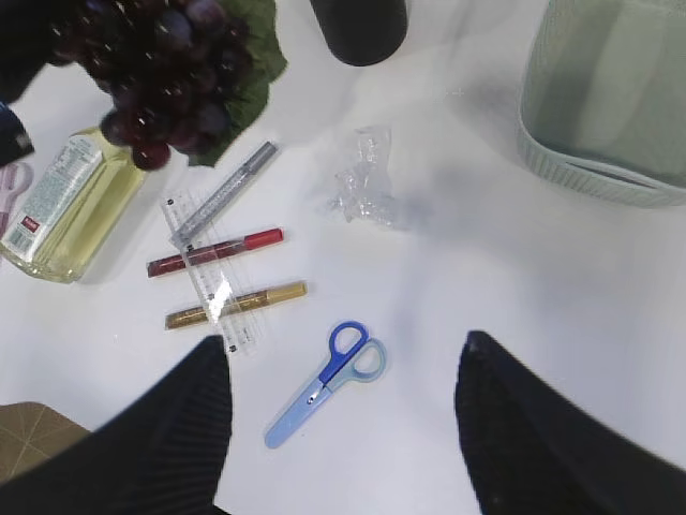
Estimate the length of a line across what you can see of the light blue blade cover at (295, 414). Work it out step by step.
Actual span ≈ 6.8 cm
Endpoints: (266, 444), (324, 386)
Span in the image = √((324 - 266)² + (444 - 386)²) = 82 px
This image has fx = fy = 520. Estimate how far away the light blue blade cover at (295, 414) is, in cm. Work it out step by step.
Depth = focal length · actual span / span in the image = 520 · 6.8 / 82 = 43.1 cm
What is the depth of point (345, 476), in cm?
42.2
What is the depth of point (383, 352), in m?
0.43
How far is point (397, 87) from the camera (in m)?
0.49
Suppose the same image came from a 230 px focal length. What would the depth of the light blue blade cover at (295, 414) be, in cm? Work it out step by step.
Depth = focal length · actual span / span in the image = 230 · 6.8 / 82 = 19.1 cm
